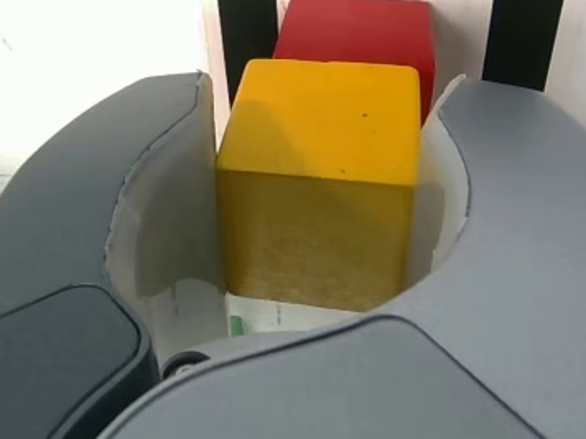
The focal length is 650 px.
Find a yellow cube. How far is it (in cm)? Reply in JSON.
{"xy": [316, 163], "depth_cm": 11.4}
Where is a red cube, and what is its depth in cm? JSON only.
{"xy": [323, 30], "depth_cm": 17.1}
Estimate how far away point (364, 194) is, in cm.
11.0
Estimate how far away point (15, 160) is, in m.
0.26
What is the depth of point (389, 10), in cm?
17.9
